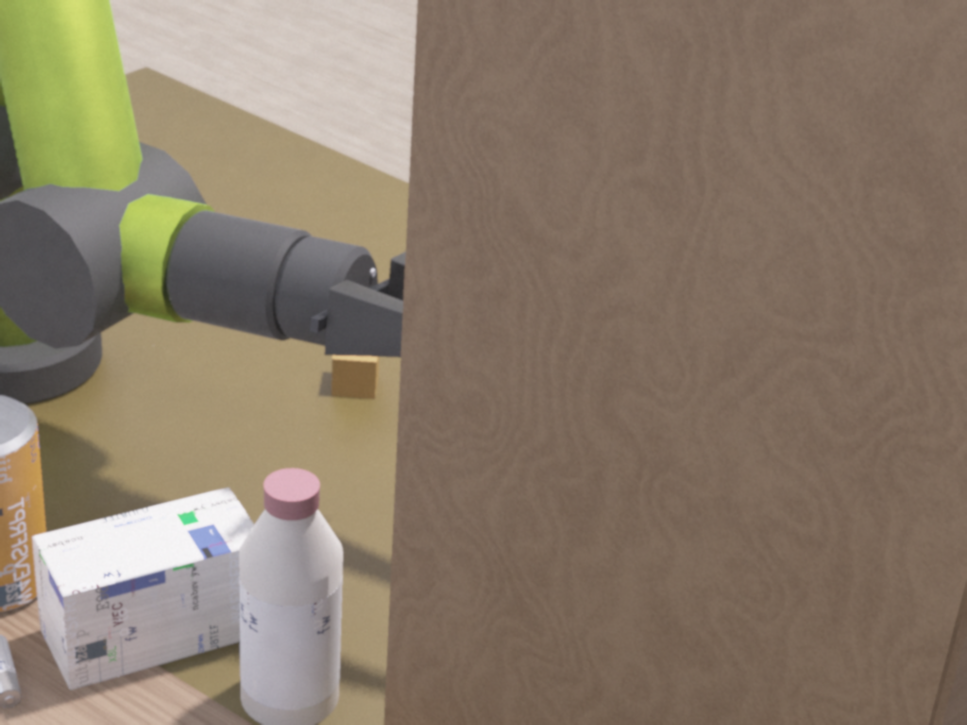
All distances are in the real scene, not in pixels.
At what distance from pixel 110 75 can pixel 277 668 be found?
38.2 cm

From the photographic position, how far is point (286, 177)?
1.63 metres

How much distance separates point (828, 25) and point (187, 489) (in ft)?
2.37

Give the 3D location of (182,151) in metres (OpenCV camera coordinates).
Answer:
(-0.274, -0.192, 1.656)

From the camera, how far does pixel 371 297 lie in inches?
40.85

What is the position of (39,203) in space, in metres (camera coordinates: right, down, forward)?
(-0.266, -0.095, 1.090)

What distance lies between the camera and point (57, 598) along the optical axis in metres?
1.03

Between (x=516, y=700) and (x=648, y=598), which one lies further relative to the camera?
(x=516, y=700)

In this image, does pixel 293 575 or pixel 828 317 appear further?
pixel 293 575

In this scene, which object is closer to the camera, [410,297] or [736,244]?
[736,244]

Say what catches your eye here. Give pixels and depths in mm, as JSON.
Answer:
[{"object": "bottle", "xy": [290, 606], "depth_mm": 990}, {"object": "block", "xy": [354, 377], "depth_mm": 1323}]

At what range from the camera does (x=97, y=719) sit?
3.390ft

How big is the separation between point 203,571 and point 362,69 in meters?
2.98

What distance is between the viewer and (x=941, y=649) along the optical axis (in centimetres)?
66.1

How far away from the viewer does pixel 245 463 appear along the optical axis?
4.116 feet

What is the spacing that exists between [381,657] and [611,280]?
437 mm

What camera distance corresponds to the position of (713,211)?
0.68 m

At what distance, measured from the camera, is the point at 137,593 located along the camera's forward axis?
1038 mm
